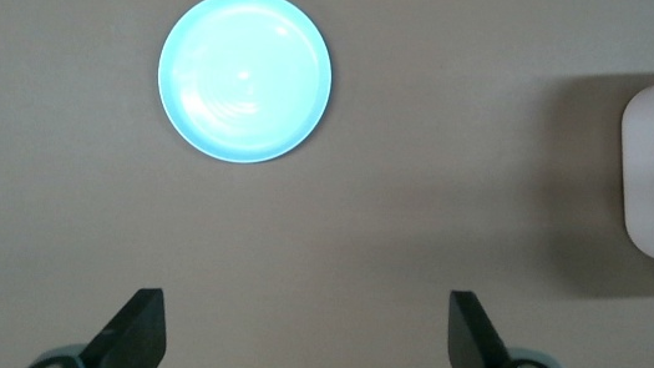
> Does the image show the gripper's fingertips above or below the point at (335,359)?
above
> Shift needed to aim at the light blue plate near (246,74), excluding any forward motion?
left 90 millimetres; up 97 millimetres
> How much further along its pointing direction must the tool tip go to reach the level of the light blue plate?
380 millimetres
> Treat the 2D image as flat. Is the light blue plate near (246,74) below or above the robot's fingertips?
above
